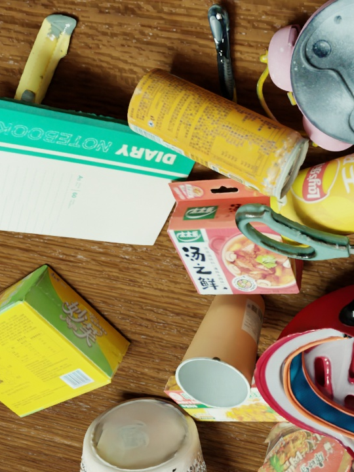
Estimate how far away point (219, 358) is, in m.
0.609
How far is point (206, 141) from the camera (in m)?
0.473
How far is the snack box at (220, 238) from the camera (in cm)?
59.8
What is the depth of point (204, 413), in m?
0.756
